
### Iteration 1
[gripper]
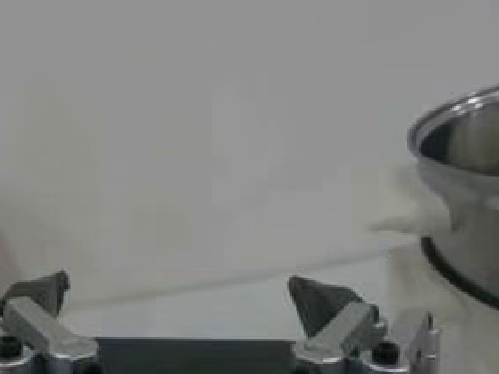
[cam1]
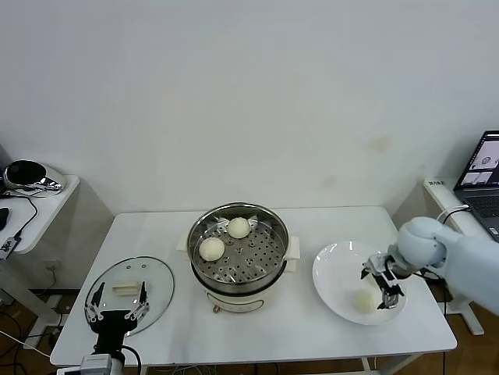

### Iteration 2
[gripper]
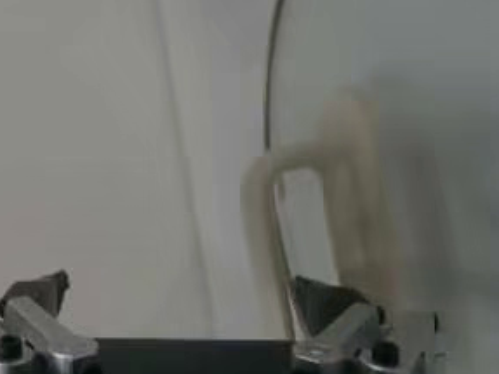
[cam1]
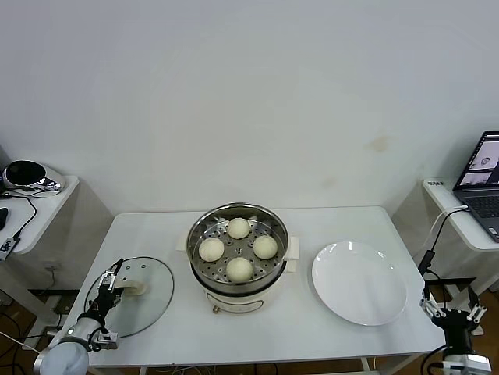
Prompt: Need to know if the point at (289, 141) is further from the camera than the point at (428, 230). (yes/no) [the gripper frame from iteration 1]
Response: Yes.

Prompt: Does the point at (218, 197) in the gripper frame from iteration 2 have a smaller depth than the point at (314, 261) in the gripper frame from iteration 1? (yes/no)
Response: Yes.

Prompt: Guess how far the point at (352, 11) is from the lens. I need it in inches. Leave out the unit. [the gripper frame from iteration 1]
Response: 26.2

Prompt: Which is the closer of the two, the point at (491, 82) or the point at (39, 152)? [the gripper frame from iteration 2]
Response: point at (491, 82)

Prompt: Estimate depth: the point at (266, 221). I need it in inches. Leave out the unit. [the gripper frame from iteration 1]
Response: 29.0

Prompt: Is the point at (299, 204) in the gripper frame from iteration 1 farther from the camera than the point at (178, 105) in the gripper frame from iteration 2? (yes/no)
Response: Yes.

